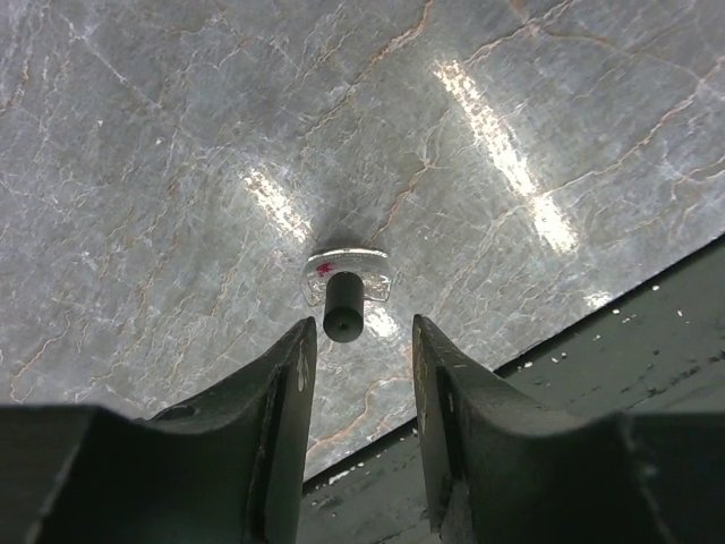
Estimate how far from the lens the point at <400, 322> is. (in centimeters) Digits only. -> 23.5
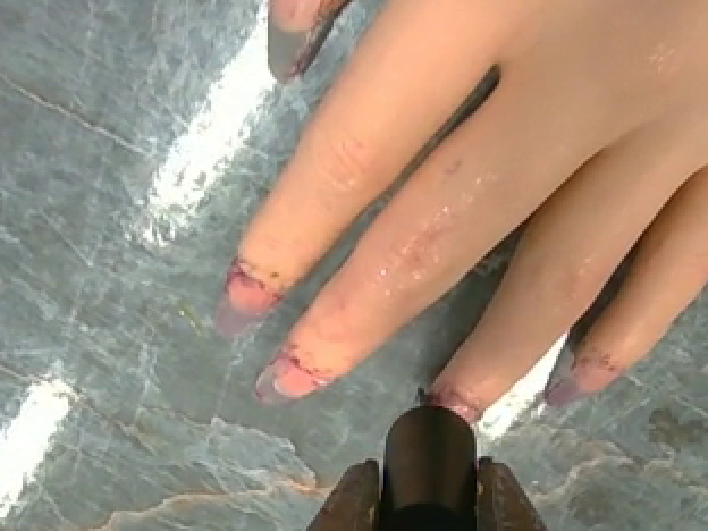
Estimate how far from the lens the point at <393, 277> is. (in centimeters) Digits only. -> 15.0
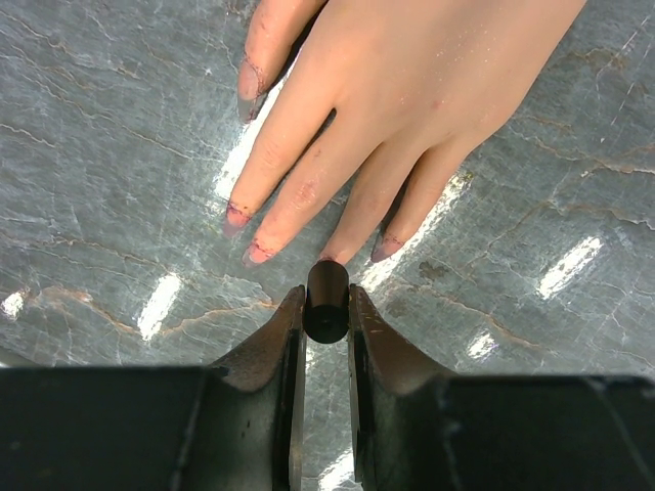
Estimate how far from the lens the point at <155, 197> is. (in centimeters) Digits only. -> 18.2
